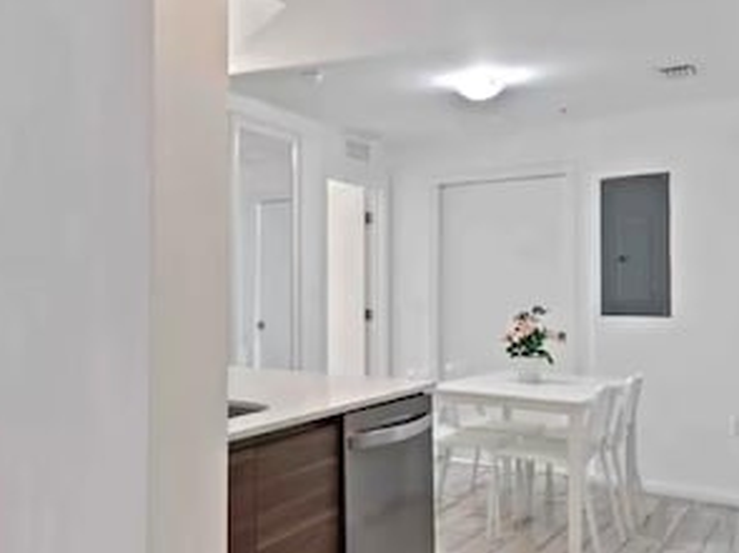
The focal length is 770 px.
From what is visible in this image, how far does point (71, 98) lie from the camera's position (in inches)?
44.7

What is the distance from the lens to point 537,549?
12.3 ft

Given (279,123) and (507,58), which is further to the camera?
(279,123)

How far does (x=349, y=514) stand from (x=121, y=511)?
3.68 ft

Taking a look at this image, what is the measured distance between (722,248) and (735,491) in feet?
4.56

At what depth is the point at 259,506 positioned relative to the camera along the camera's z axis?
5.77 ft

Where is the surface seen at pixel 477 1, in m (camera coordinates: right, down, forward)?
(0.39, -1.08, 3.21)

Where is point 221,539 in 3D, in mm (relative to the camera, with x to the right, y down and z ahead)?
(-239, 422, 1216)

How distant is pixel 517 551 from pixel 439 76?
2.42 meters

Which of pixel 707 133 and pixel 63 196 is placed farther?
pixel 707 133

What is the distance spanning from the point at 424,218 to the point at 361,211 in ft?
1.54

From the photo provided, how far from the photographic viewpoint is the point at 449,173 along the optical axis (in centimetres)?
594

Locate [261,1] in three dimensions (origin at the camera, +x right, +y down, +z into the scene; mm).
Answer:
(-468, -1170, 3270)

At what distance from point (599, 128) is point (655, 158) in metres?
0.39

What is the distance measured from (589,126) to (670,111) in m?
0.46

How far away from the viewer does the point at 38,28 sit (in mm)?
1171

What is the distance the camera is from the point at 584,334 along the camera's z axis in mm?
5426

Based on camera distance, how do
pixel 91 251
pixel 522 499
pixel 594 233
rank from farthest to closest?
pixel 594 233, pixel 522 499, pixel 91 251

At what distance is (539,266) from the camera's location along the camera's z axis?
5664mm

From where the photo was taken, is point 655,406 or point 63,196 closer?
point 63,196

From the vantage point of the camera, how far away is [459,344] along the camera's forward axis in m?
5.96

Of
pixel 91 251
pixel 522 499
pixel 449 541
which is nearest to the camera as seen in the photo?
pixel 91 251

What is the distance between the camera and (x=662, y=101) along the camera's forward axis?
5048 millimetres
